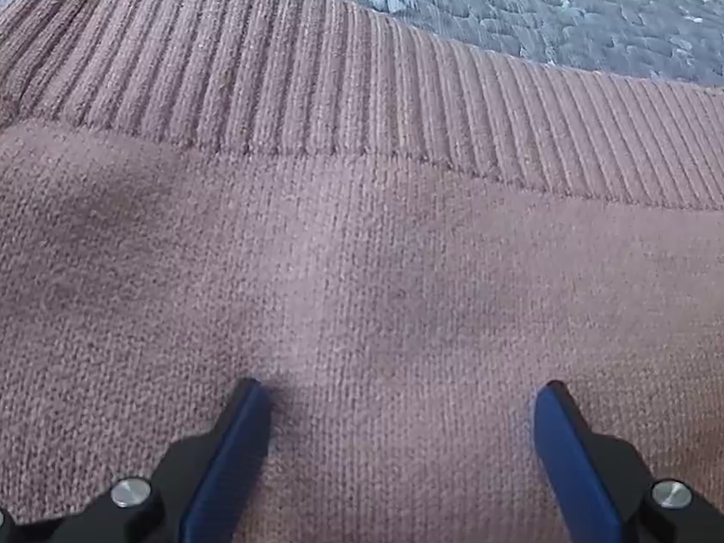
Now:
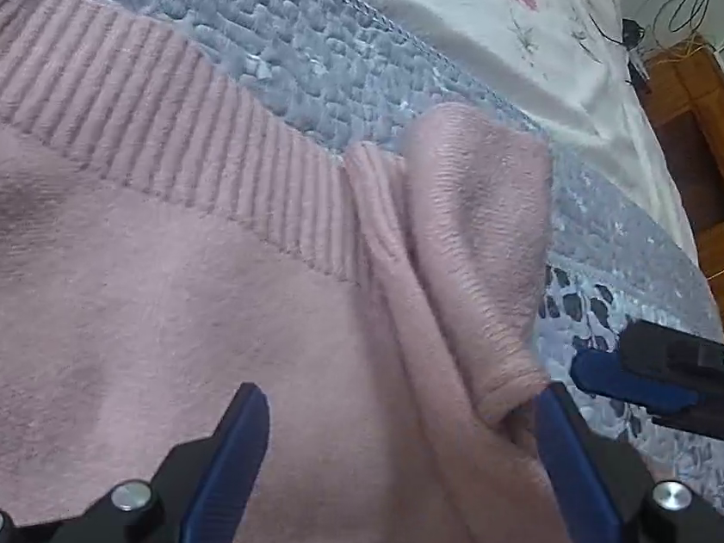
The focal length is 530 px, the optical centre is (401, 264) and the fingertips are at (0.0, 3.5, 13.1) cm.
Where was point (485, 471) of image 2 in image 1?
out of view
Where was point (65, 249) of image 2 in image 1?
[183, 247]
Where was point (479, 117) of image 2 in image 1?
[653, 2]
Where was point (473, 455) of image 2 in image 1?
out of view
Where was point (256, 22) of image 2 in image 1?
out of view
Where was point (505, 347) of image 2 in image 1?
out of view
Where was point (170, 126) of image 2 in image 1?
[288, 71]
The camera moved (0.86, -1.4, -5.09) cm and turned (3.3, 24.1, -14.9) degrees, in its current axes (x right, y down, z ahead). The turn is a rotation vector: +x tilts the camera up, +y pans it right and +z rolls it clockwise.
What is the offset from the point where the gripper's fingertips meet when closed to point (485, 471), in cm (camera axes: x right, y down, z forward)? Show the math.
Match in image 1: out of view, so can't triangulate
Depth by eye ~ 18.6 cm
Right of the camera ~ 3.1 cm
Down from the camera ~ 7.8 cm
From the fingertips = (right, down, depth) - fingertips = (3.1, 7.8, 18.6) - (0.0, 3.5, 13.1) = (3.1, 4.3, 5.5) cm
Between the fingers? no
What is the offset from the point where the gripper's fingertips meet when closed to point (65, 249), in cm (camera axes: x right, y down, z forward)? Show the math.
Match in image 1: (183, 247)
Lens distortion: too large to triangulate
Depth by eye ~ 14.2 cm
Right of the camera ~ -10.6 cm
Down from the camera ~ -0.5 cm
From the fingertips = (right, down, depth) - fingertips = (-10.6, -0.5, 14.2) - (0.0, 3.5, 13.1) = (-10.6, -4.0, 1.1) cm
Between the fingers? no
